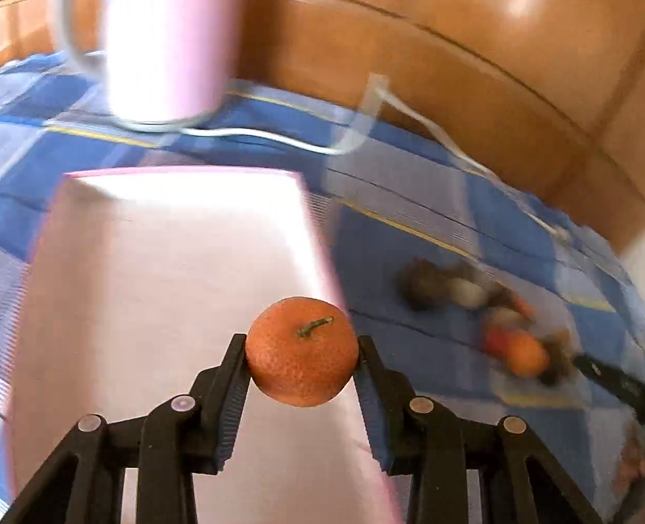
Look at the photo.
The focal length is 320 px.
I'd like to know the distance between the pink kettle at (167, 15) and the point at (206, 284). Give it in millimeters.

233 millimeters

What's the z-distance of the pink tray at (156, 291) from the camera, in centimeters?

18.0 centimeters

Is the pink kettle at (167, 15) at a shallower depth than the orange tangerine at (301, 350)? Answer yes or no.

no

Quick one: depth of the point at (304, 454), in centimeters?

15.1 centimeters

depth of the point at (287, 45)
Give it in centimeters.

36.9 centimeters

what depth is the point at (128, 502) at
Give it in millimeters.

104 millimeters

